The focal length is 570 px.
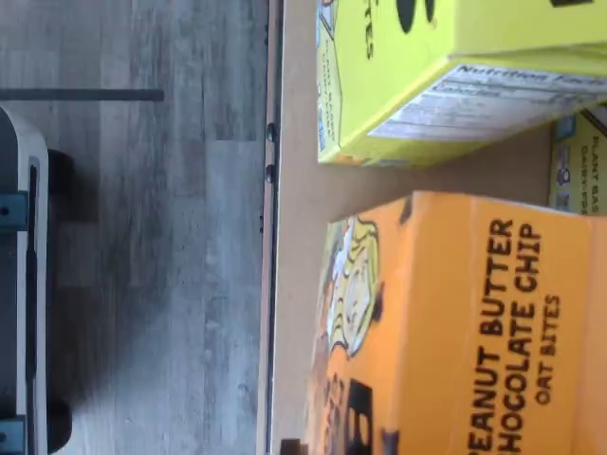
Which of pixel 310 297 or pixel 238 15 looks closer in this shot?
pixel 310 297

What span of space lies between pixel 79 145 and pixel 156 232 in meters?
0.191

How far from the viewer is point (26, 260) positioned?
0.640 metres

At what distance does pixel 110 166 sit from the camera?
95.8cm

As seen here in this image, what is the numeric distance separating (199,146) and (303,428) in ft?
2.578

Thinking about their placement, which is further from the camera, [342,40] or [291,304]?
[291,304]

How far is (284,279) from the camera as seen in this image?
252 millimetres

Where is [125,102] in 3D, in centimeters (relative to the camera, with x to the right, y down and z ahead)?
(-31.1, -22.6, 96.3)

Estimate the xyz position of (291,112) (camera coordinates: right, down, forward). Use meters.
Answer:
(-0.009, -0.056, 0.255)

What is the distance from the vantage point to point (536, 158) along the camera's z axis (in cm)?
26.7

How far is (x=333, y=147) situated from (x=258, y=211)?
77.2cm

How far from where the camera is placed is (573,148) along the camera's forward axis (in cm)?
24.8

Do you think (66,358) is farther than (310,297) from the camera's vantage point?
Yes

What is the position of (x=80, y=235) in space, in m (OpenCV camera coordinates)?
(-0.383, -0.004, 0.952)

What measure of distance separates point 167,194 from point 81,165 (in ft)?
0.482

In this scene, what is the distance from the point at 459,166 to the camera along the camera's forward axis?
10.36 inches

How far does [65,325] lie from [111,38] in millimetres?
483

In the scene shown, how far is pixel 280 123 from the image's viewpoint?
0.259 m

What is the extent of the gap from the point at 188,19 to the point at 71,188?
345 millimetres

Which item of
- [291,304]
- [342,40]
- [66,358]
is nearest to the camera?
[342,40]

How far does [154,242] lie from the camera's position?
96.3cm

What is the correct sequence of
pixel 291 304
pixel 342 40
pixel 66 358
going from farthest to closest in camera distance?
pixel 66 358 → pixel 291 304 → pixel 342 40

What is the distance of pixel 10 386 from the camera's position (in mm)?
626
